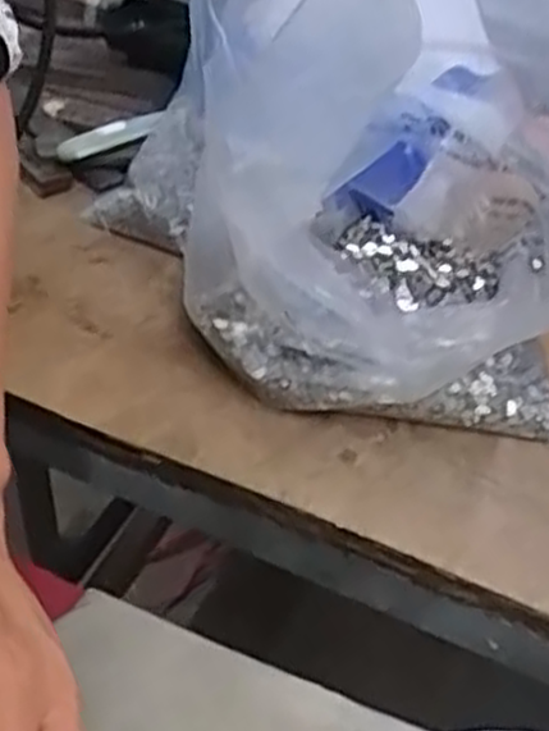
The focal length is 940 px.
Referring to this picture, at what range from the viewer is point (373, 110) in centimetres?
39.3

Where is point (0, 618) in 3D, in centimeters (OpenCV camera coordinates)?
(-7.3, 6.8, 25.1)

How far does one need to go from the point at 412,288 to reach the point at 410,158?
61 mm

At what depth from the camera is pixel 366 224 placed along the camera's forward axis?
453 mm

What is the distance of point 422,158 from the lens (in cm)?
42.7

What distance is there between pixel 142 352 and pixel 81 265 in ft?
0.23

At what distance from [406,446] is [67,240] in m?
0.20

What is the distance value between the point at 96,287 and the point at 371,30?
17.2cm

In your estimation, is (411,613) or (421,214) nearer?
(411,613)

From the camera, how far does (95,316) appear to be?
1.380ft

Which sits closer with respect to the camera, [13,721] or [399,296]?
[13,721]

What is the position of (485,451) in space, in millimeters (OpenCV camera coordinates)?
(88, 36, 394)

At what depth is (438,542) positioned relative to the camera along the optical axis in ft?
1.15

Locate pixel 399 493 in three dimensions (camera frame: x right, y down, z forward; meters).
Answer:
(0.049, 0.050, 0.367)

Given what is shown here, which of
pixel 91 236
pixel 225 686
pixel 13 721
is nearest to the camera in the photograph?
pixel 13 721

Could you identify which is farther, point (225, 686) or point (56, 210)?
point (56, 210)

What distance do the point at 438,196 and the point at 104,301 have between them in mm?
164

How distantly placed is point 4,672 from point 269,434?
0.17m

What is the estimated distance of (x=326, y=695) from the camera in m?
0.34

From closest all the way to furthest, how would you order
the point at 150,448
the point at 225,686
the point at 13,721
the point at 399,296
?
the point at 13,721, the point at 225,686, the point at 150,448, the point at 399,296

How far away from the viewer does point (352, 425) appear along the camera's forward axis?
1.288 feet

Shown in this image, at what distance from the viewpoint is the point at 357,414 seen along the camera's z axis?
0.40 metres

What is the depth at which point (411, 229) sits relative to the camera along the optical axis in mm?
450
